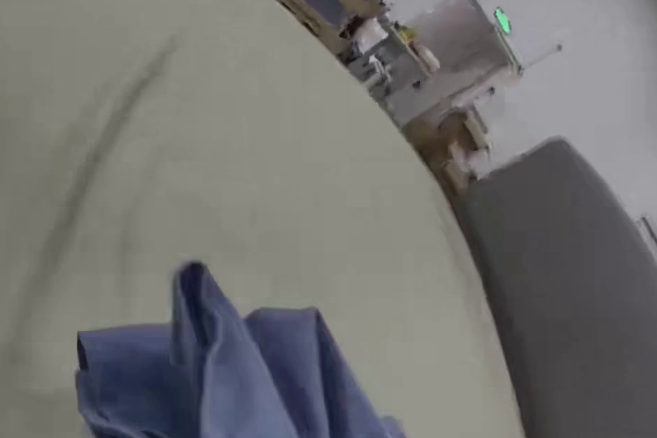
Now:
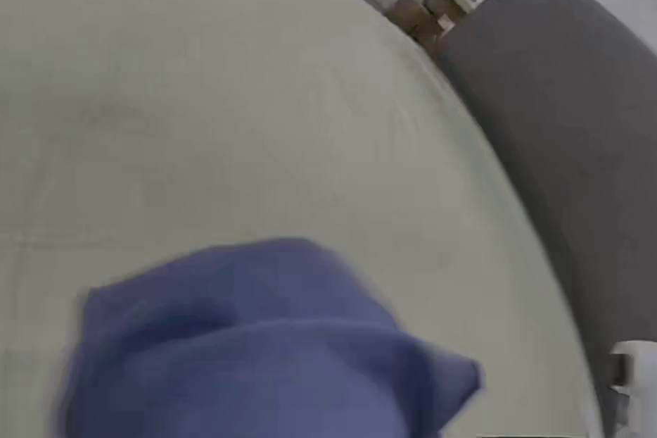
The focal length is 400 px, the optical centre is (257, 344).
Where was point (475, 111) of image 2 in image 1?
[486, 270]
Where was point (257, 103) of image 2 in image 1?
[393, 303]
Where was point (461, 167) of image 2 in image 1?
[480, 337]
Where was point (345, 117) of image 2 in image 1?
[428, 307]
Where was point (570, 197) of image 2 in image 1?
[553, 360]
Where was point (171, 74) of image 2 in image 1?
[356, 276]
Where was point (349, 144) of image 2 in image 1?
[432, 333]
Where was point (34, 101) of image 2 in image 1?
[303, 296]
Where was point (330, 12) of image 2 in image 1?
[403, 179]
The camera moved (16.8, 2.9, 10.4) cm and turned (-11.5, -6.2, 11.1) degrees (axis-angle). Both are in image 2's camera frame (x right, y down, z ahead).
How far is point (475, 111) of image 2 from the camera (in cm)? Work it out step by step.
Match in image 1: (486, 270)
Lens distortion: too large to triangulate
Depth ≈ 80.8 cm
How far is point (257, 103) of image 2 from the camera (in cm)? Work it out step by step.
Match in image 1: (393, 303)
Lens distortion: too large to triangulate
Depth ≈ 26.7 cm
